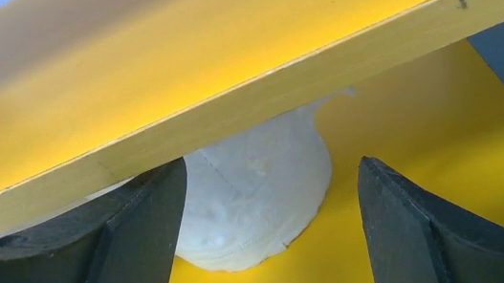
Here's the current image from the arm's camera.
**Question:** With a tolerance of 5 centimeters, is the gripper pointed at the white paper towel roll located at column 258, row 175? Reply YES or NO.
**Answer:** YES

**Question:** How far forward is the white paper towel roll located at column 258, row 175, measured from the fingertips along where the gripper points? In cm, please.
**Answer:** 1.2

